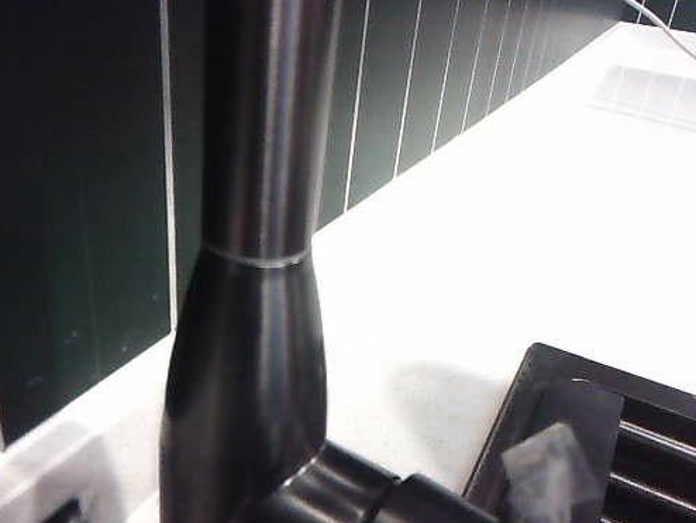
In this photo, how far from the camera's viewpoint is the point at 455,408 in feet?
1.017

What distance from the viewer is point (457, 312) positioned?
0.388 m

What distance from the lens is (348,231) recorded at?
1.166ft

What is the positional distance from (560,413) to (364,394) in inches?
3.70

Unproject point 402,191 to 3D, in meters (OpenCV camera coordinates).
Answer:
(0.035, -0.046, 0.418)

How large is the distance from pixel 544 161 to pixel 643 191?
10.1cm

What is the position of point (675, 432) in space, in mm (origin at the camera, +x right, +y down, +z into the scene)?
(166, 87, 325)

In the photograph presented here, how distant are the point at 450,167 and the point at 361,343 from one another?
19.2cm

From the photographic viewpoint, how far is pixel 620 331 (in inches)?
15.26

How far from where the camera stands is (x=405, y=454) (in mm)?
279

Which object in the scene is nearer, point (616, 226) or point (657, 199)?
point (616, 226)

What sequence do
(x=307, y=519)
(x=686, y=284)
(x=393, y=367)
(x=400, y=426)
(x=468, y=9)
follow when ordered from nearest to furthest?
1. (x=307, y=519)
2. (x=400, y=426)
3. (x=393, y=367)
4. (x=468, y=9)
5. (x=686, y=284)

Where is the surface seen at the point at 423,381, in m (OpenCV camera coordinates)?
(0.038, 0.061, 0.325)

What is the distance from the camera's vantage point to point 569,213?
55.0 cm

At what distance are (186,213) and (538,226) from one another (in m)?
0.366

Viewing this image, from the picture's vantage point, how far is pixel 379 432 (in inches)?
11.37

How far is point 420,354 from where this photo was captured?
34.7 centimetres

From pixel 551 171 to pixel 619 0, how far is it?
46.3 centimetres

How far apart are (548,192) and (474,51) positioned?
0.624ft

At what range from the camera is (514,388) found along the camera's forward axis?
1.054 ft

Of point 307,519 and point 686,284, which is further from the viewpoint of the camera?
point 686,284

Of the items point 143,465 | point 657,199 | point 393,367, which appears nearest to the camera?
point 143,465

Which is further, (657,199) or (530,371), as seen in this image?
(657,199)
